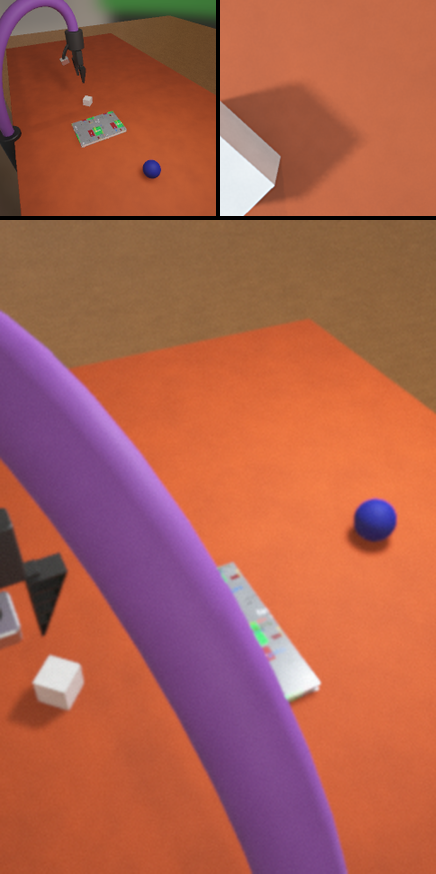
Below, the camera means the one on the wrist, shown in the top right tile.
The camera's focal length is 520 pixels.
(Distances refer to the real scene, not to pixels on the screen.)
The Euclidean distance from pixel [376, 49] to pixel [364, 126] measures 3.4 cm.
Pixel [322, 213] sits 23.4 cm from the camera.
The depth of pixel [364, 126] is 22.6 cm.
As the crow flies, pixel [322, 213] to pixel [414, 161] is 4.8 cm.
Pixel [414, 161] is at a depth of 22.9 cm.
